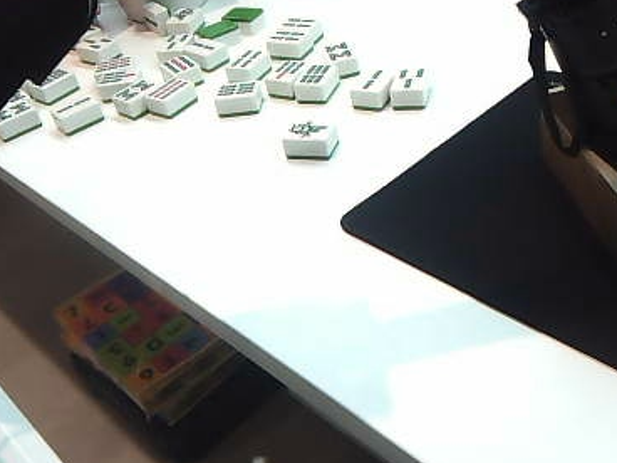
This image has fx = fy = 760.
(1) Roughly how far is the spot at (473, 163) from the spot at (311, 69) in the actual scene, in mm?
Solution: About 233 mm.
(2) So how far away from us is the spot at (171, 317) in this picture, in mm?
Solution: About 1410 mm.
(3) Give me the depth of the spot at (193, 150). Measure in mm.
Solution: About 741 mm.
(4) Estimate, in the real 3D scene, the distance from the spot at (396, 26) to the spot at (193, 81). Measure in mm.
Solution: About 242 mm.
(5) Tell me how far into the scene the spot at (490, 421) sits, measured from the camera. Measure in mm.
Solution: About 431 mm.
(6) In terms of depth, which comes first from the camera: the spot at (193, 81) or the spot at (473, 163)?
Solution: The spot at (473, 163).
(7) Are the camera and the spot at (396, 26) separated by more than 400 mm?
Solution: Yes.
